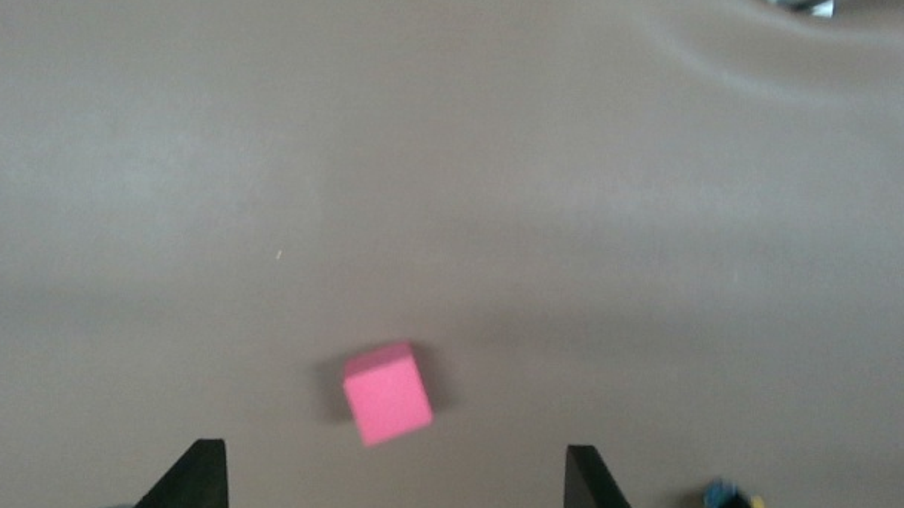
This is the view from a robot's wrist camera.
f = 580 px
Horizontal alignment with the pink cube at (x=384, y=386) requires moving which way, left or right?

left

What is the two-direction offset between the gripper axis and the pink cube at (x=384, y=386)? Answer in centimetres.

3.0 centimetres to the left, 6.9 centimetres down

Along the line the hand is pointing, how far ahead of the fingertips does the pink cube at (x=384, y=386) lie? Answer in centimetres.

30.3 centimetres

